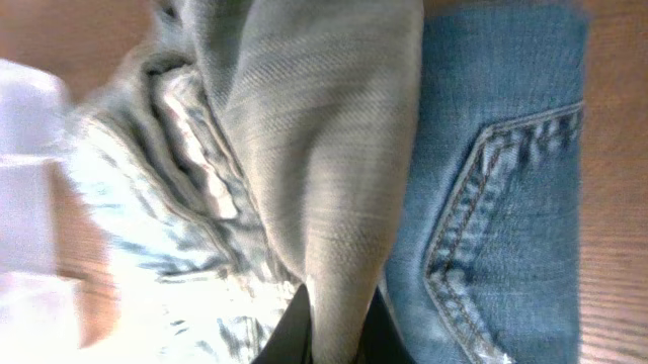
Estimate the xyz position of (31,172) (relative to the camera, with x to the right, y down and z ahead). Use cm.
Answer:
(-24.5, -0.7, 27.6)

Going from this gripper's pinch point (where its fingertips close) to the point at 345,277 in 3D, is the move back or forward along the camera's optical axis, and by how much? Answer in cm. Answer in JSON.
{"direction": "back", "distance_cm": 2.2}

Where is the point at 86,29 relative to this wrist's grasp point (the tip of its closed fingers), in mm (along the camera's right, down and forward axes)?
(-185, -154, 162)

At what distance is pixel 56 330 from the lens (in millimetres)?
290

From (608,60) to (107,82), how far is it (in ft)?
1.042

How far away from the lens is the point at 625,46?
15.1 cm

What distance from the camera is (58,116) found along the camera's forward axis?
27.0 centimetres

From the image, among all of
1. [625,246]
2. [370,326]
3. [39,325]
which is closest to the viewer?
[370,326]

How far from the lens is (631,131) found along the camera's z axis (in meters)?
0.153

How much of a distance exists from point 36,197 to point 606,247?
0.403m

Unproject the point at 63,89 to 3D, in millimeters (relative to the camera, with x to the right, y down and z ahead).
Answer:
(-212, -75, 267)

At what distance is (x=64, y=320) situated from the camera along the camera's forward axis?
0.286m

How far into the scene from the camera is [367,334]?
0.212 feet

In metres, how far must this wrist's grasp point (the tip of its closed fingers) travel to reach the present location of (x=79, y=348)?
0.305

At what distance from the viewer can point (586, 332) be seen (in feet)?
0.537

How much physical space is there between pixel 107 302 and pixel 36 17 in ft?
0.802

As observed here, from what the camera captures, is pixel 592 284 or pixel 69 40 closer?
pixel 592 284

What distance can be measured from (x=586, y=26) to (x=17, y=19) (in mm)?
408

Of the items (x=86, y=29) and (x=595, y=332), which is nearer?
(x=595, y=332)

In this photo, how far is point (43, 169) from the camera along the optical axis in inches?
10.93

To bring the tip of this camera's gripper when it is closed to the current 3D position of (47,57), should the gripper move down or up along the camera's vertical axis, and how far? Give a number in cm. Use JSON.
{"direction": "up", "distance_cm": 13.8}

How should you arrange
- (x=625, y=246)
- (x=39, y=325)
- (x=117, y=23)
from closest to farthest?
(x=625, y=246) → (x=117, y=23) → (x=39, y=325)

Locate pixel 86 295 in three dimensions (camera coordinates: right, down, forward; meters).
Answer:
(-0.199, 0.098, 0.277)

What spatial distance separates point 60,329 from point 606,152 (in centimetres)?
41.8

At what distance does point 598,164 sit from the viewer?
0.516ft

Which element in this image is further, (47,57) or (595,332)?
(47,57)
